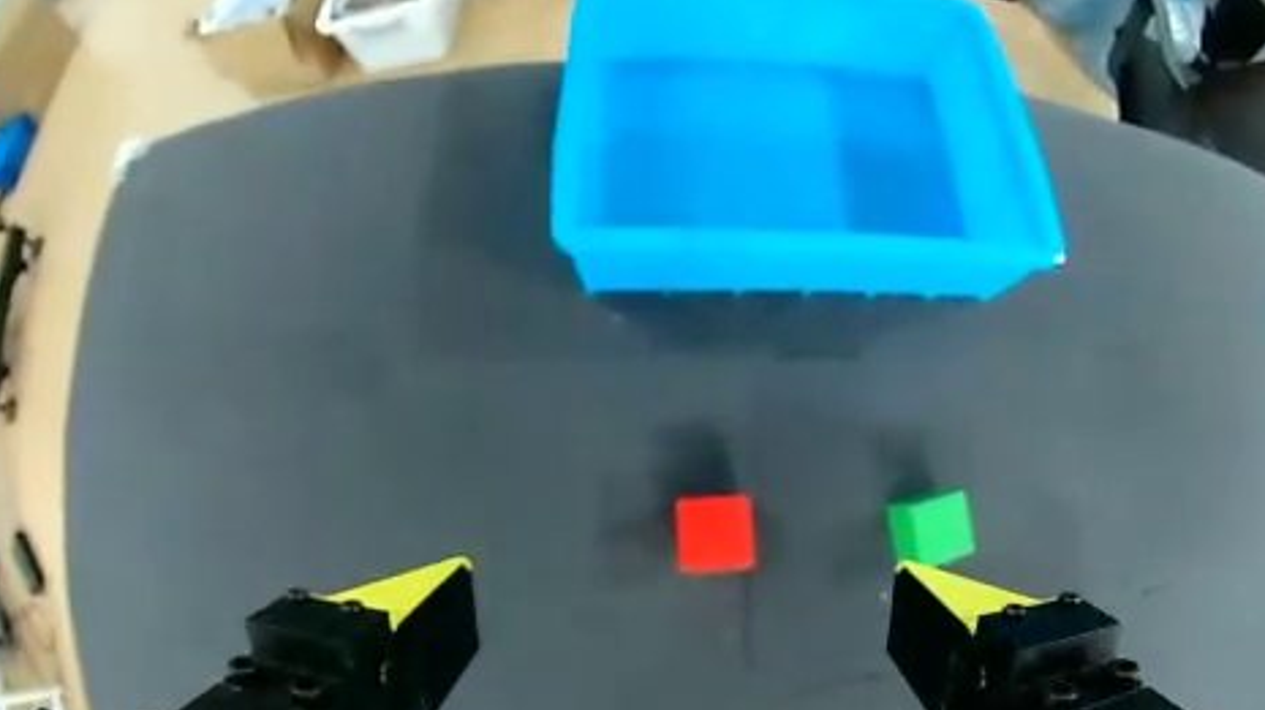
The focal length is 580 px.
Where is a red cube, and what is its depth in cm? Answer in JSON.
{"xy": [714, 534], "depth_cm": 22.8}
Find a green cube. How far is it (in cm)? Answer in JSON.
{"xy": [931, 526], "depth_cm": 23.3}
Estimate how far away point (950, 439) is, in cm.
27.1
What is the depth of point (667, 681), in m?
0.237
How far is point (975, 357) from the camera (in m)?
0.282
